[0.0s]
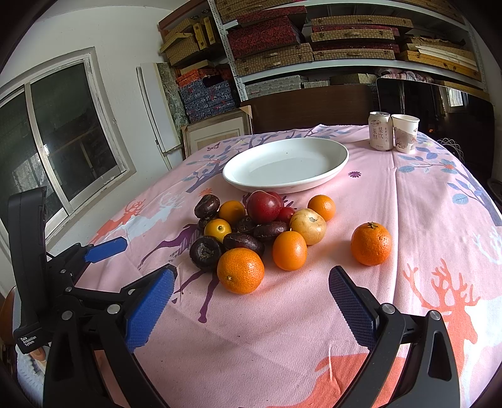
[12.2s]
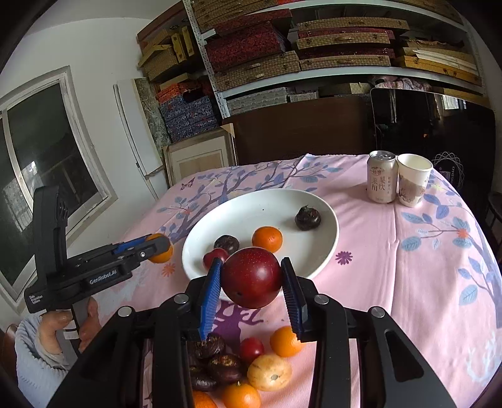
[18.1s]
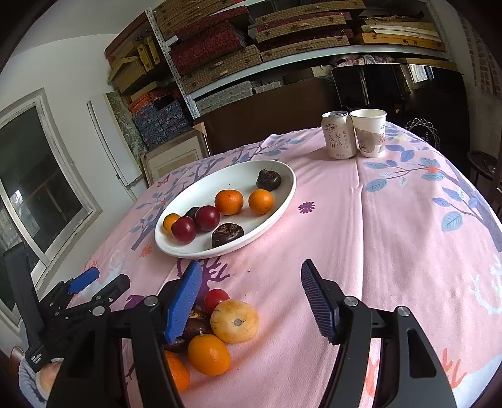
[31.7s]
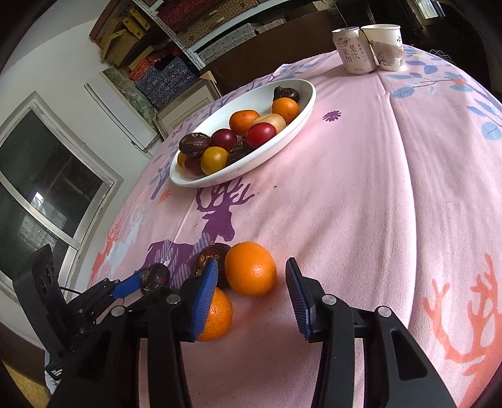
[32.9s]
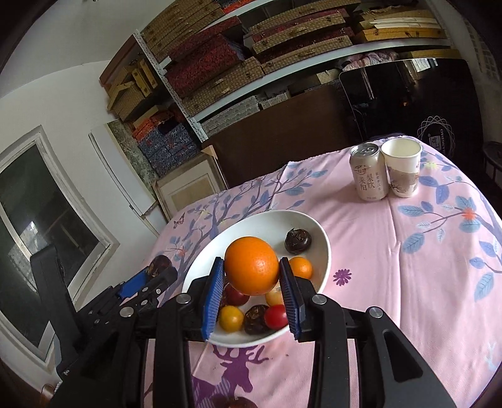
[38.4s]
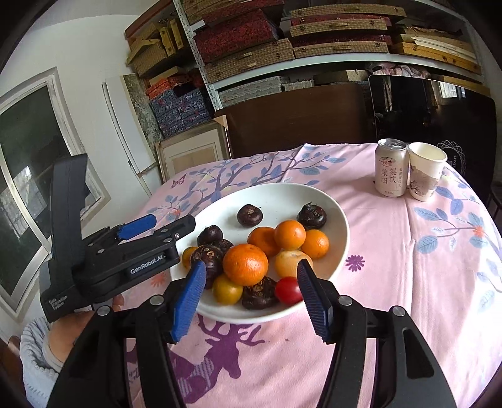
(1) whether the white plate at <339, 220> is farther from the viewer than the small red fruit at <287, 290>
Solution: yes
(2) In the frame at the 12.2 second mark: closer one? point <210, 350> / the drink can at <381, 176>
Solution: point <210, 350>
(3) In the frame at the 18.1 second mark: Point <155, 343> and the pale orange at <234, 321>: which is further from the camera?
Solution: the pale orange at <234, 321>
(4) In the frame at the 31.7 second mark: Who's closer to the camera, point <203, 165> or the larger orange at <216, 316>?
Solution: the larger orange at <216, 316>
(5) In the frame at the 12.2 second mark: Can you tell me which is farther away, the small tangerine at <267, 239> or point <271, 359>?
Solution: the small tangerine at <267, 239>
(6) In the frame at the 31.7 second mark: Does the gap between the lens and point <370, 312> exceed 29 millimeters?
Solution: yes
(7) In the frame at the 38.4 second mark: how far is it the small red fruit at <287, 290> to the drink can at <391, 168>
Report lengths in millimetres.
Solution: roughly 250 millimeters
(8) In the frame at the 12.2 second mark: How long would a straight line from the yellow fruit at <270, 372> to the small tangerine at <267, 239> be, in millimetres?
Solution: roughly 180 millimeters
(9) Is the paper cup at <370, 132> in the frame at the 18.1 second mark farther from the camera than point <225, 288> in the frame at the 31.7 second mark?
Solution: yes
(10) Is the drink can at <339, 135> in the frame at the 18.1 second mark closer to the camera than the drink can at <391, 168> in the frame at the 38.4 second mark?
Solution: no
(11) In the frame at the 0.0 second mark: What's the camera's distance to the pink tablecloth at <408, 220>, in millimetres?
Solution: roughly 191 millimeters
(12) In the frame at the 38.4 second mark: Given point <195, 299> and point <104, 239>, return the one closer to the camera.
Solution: point <195, 299>
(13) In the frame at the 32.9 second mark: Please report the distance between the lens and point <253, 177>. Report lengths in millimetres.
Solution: roughly 1218 millimeters
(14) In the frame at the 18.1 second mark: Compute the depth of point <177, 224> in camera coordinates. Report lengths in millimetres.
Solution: roughly 276 millimeters
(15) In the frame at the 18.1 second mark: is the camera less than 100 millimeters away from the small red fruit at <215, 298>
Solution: no
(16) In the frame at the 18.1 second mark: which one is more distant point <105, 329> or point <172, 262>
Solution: point <172, 262>
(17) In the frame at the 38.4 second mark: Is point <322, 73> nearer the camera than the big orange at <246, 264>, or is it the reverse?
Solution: the big orange at <246, 264>
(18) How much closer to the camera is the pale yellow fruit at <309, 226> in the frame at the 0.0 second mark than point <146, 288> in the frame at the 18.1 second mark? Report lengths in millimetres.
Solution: 49 millimeters
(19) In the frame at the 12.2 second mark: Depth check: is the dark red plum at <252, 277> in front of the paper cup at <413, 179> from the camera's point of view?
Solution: yes
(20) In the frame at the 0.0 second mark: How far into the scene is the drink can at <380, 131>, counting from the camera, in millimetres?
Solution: roughly 347 millimeters
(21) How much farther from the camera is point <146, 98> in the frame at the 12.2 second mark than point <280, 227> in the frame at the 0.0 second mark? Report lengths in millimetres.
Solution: 1003 millimeters
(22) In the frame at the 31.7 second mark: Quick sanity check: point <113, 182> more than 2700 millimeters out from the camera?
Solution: no
